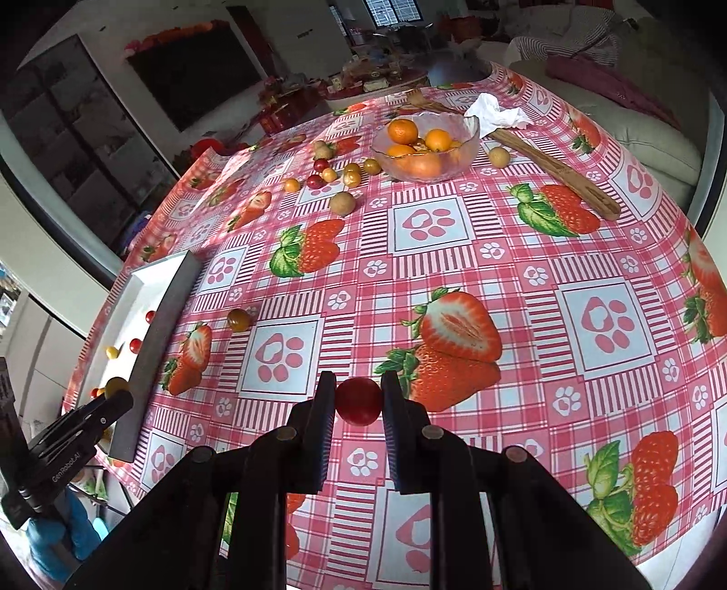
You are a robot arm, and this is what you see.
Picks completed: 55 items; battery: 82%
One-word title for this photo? Sorting
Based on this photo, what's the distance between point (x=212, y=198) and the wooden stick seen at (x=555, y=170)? Best guess: 61 cm.
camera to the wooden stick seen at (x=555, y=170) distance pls It's about 21 cm away.
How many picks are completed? 55 items
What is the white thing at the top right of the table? A crumpled tissue
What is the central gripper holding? A red cherry tomato
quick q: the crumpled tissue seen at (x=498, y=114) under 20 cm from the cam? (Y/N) N
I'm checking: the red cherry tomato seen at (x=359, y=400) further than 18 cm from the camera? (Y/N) N
